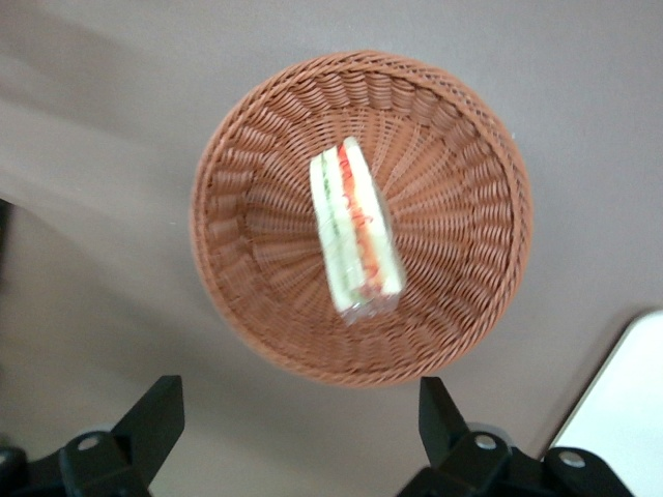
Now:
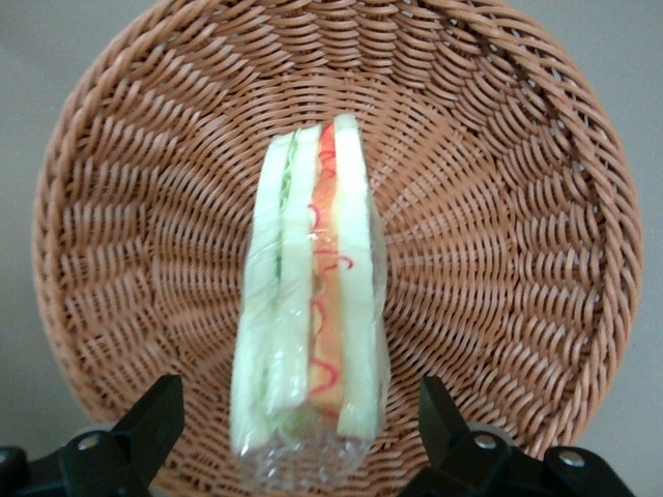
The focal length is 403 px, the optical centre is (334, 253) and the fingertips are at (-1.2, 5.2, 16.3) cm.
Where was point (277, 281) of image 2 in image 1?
[337, 236]
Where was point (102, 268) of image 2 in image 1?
[228, 258]
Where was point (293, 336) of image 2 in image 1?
[352, 258]
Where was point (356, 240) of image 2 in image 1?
[371, 207]
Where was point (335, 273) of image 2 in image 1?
[364, 226]
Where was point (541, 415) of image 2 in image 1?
[496, 280]
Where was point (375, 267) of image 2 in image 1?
[384, 218]
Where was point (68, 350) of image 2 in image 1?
[225, 306]
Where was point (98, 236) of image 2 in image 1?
[224, 240]
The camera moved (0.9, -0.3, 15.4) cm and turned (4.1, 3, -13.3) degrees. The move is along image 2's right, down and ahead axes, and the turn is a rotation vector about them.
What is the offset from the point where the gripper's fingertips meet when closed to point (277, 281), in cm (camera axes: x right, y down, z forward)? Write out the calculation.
Same point in image 1: (337, 236)
Lens distortion: small
Without the rotation = (337, 236) rotated by (-4.1, -3, 13.3) degrees = (317, 263)
Parallax in x = 317 - 277 = 40 px
Pixels from centre = 317 - 334 = -17 px
Depth = (focal length × move right - pixels from centre × move ahead) / parallax = (403 × 0.9 - (-17) × 15.4) / 40 = (362.7 - (-261.8)) / 40 = 624.5 / 40 = 15.6 cm
Right of the camera = (x - centre x) × depth / focal length = (277 - 334) × 15.6 / 403 = -2.2 cm
Down from the camera = (y - centre y) × depth / focal length = (281 - 253) × 15.6 / 403 = 1.1 cm
From the fingertips = (right, down, depth) - fingertips = (-2.2, 1.1, 15.6) - (-1.2, 5.2, 16.3) = (-1.0, -4.1, -0.7) cm
Would the fingertips close on that exact spot? no
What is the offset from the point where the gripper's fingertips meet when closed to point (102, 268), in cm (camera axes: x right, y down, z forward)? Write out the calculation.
Same point in image 1: (228, 258)
Lens distortion: small
Without the rotation = (228, 258) rotated by (-4.1, -3, 13.3) degrees = (204, 260)
Parallax in x = 204 - 102 = 102 px
Pixels from centre = 204 - 334 = -130 px
Depth = (focal length × move right - pixels from centre × move ahead) / parallax = (403 × 0.9 - (-130) × 15.4) / 102 = (362.7 - (-2002)) / 102 = 2364.7 / 102 = 23.2 cm
Right of the camera = (x - centre x) × depth / focal length = (102 - 334) × 23.2 / 403 = -13.4 cm
Down from the camera = (y - centre y) × depth / focal length = (268 - 253) × 23.2 / 403 = 0.9 cm
From the fingertips = (right, down, depth) - fingertips = (-13.4, 0.9, 23.2) - (-1.2, 5.2, 16.3) = (-12.2, -4.3, 6.9) cm
Would the fingertips close on that exact spot? no
